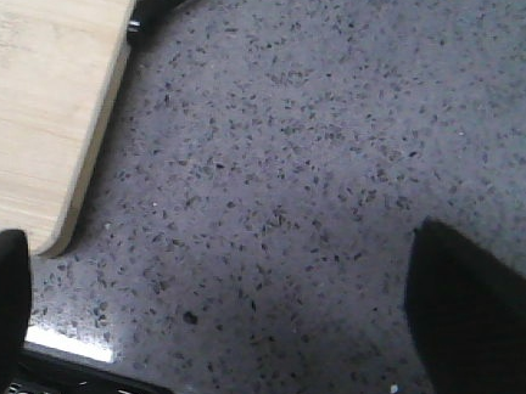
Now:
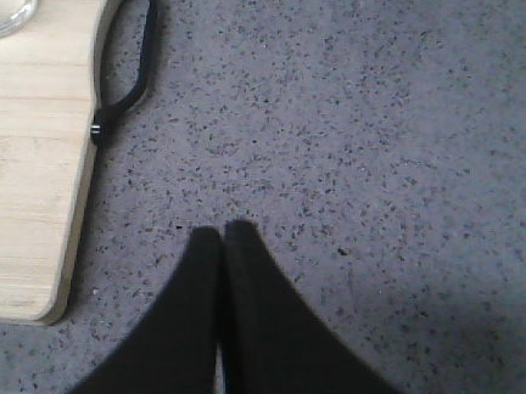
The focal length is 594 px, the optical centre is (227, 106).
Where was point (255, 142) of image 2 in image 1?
[329, 76]
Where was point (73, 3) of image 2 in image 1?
out of view
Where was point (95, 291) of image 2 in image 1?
[108, 226]
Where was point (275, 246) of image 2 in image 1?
[337, 211]
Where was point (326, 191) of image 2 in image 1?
[411, 154]
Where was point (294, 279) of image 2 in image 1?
[353, 255]
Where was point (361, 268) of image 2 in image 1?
hidden
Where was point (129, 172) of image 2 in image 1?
[167, 86]
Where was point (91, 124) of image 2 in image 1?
[129, 20]
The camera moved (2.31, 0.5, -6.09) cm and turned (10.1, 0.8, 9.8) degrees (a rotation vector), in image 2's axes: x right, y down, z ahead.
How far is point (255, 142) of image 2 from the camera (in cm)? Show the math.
Match in image 1: (329, 76)
Lens distortion: small
Without the rotation = (329, 76) rotated by (-10.1, -0.8, -9.8) degrees = (323, 164)
Disparity in x = 323 - 255 = 68 px
Pixels from centre = 323 - 227 = 96 px
Depth = (focal length · move right - pixels from centre · move ahead) / disparity = (594 · 2.31 - 96 · (-6.09)) / 68 = (1372.14 - (-584.64)) / 68 = 1956.78 / 68 = 28.8 cm
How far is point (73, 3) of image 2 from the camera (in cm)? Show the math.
Match in image 1: out of view, so can't triangulate
Depth by eye ≈ 31.2 cm
